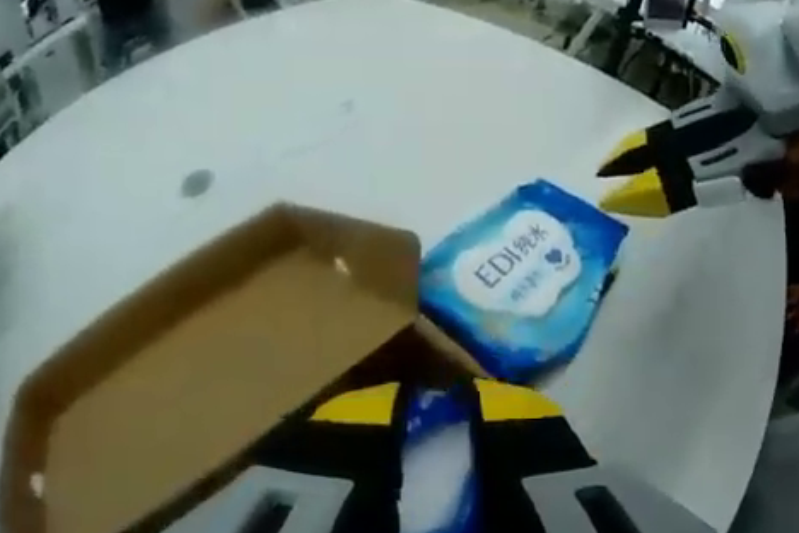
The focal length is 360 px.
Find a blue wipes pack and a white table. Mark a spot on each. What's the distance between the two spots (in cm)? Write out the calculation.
Blue wipes pack: pixel (524, 272), depth ≈ 24.9 cm
White table: pixel (306, 91), depth ≈ 45.8 cm
Difference in the image plane ≈ 33.0 cm
Depth difference = 45.8 - 24.9 = 20.9 cm
Total distance = √(difference in the image plane² + depth difference²) = √(33.0² + 20.9²) = 39.1 cm
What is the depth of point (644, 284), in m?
0.293
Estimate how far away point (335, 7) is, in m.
0.763
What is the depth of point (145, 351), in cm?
18.8
